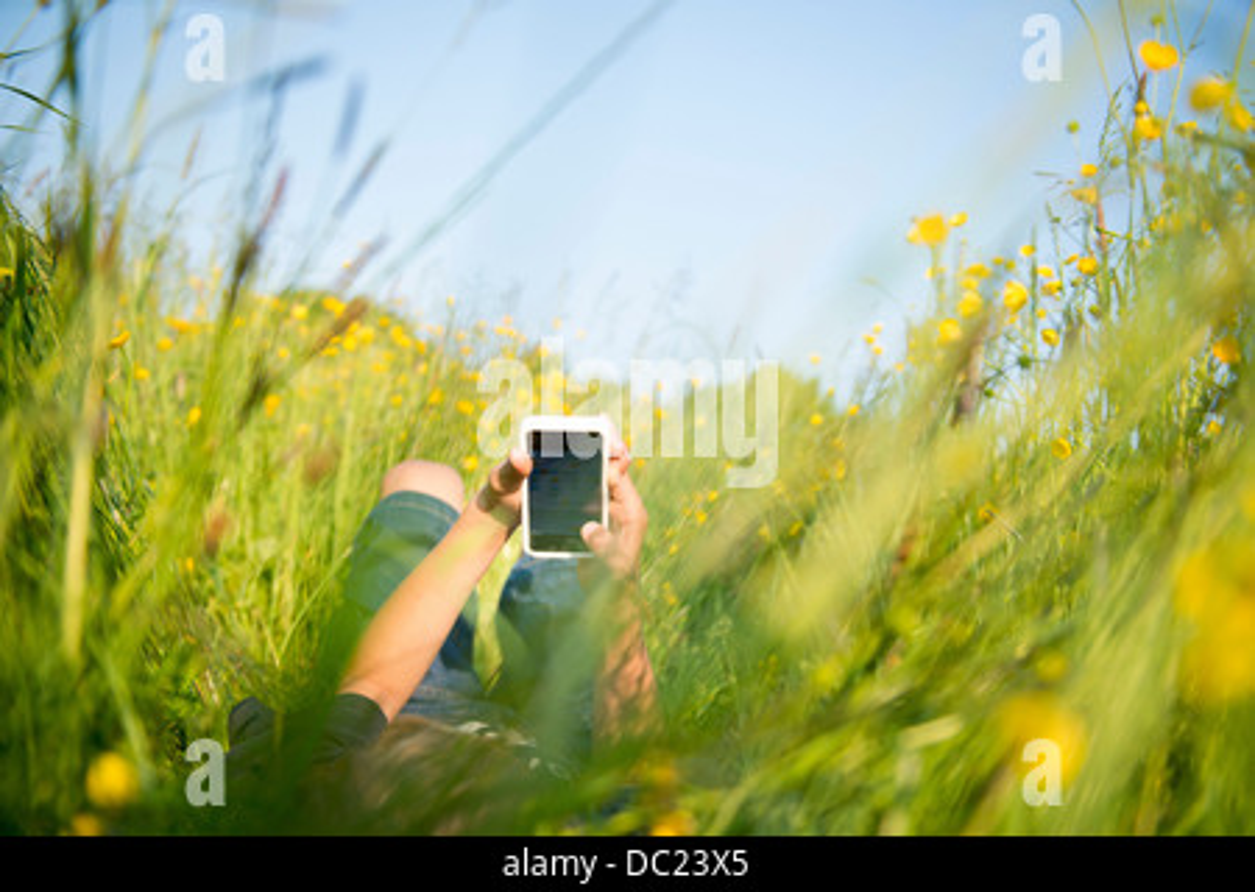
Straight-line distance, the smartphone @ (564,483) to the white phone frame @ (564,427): 4.6 cm.
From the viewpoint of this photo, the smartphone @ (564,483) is 62.7 cm away.
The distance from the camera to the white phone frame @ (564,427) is 61.4 cm.
